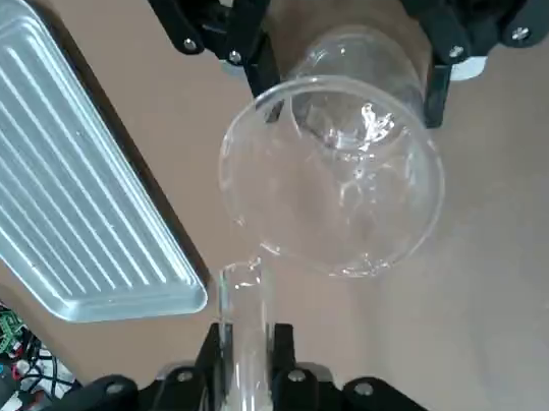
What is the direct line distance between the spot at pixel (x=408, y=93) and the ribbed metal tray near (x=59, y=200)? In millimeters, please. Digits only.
275
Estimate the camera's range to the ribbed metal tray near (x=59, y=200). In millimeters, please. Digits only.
318
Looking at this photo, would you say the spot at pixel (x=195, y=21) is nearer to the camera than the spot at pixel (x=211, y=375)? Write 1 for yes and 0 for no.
0
